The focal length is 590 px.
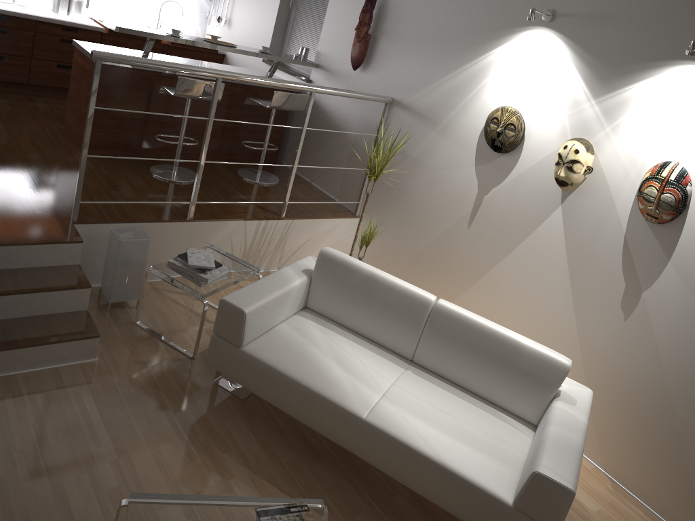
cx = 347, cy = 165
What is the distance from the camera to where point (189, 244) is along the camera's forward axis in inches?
163

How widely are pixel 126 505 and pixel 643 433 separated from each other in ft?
8.61

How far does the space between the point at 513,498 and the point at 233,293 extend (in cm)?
156

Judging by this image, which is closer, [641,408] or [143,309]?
[641,408]

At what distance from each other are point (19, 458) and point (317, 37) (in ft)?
14.2

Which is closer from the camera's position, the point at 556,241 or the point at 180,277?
the point at 180,277

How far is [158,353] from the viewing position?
3.34m

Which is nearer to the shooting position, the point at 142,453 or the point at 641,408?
the point at 142,453

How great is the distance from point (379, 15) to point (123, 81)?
2.15 metres

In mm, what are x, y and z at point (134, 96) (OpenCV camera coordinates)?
(-1734, -561, 4844)

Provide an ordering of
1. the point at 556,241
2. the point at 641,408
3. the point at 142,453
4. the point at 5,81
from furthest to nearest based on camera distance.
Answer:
the point at 5,81 > the point at 556,241 > the point at 641,408 > the point at 142,453

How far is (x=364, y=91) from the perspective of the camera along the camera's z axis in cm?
508

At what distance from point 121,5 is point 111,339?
4577mm

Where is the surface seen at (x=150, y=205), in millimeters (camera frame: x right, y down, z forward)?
(-1367, 281, 4122)

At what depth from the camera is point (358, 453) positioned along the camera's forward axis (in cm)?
269

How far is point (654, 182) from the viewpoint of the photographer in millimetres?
3150

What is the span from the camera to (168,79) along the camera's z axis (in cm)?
496

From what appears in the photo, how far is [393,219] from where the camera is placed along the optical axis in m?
4.74

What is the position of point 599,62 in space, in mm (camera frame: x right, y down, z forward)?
(1474, -605, 3474)

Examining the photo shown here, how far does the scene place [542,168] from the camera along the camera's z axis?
373cm

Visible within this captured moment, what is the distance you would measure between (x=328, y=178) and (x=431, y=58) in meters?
1.53

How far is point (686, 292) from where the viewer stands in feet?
10.1

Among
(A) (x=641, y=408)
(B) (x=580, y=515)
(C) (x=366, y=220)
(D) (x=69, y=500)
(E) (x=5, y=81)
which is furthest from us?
(E) (x=5, y=81)
